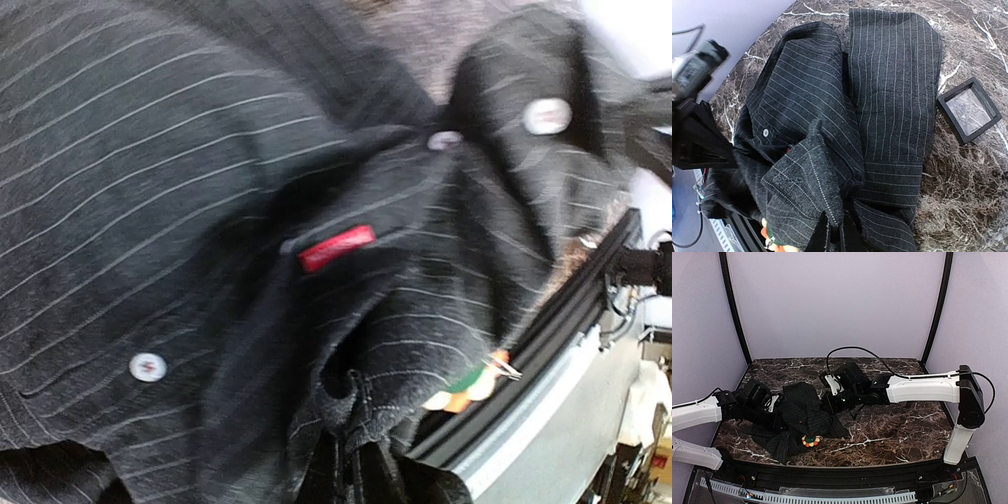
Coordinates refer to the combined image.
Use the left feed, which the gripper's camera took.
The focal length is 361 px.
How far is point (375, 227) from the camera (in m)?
0.125
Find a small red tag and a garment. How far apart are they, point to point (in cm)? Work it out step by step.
Small red tag: pixel (336, 248), depth ≈ 12.5 cm
Garment: pixel (159, 159), depth ≈ 11.4 cm
Offset across the image ≈ 7.0 cm
Depth offset = 12.5 − 11.4 = 1.1 cm
Total distance = √(offset across the image² + depth offset²) = √(7.0² + 1.1²) = 7.1 cm
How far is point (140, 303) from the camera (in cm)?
11.1
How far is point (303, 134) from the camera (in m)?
0.130
